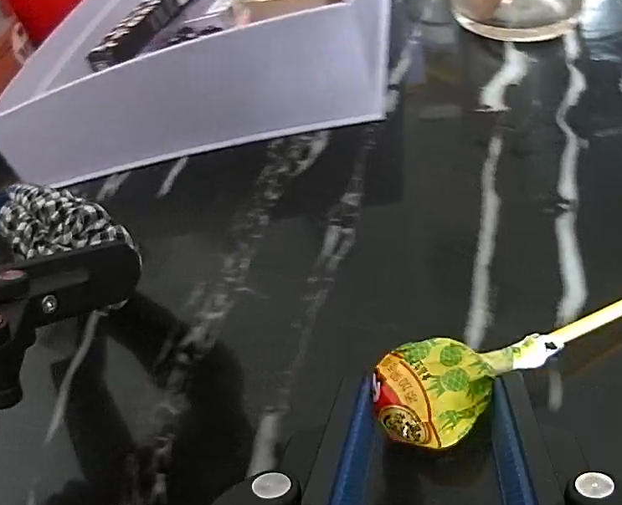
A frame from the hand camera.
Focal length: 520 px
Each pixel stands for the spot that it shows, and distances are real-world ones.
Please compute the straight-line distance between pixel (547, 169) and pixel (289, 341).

around 11.4 centimetres

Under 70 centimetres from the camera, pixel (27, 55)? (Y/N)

Y

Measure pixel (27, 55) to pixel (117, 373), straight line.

around 29.6 centimetres

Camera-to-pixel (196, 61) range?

around 20.9 centimetres

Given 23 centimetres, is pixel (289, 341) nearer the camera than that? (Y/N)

Y

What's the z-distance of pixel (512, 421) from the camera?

around 8.8 centimetres

